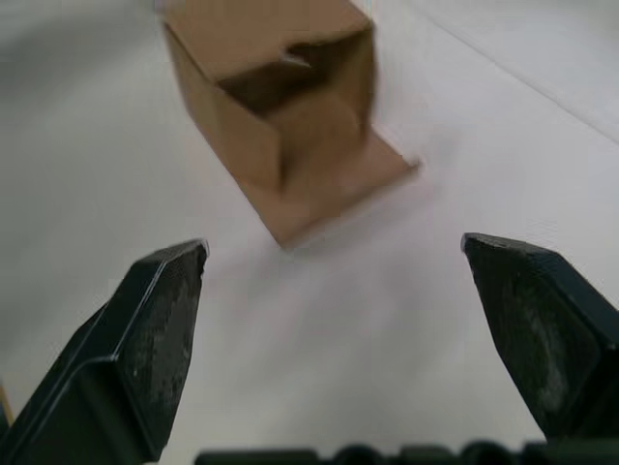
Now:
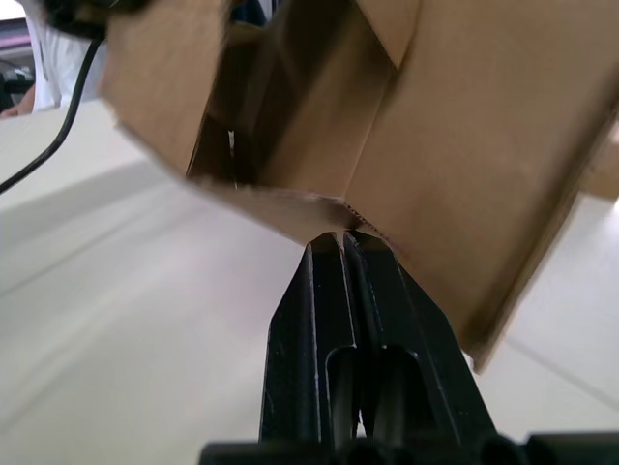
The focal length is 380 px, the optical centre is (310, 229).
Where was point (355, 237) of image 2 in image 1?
on the gripper
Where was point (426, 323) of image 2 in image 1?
on the gripper
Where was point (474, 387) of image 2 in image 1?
on the gripper
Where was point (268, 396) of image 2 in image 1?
on the gripper
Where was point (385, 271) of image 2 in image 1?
on the gripper
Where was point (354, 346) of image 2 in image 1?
on the gripper
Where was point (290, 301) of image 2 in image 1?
on the gripper
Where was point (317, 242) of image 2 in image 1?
on the gripper
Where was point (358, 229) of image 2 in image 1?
on the gripper
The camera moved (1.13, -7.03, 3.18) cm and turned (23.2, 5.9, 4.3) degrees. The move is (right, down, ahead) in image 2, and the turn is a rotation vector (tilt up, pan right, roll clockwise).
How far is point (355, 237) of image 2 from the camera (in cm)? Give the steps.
Same point in image 1: it moves with the camera, so can't triangulate
Estimated depth ≈ 8.5 cm
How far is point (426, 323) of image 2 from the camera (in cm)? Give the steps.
Same point in image 1: it moves with the camera, so can't triangulate
Estimated depth ≈ 6.5 cm
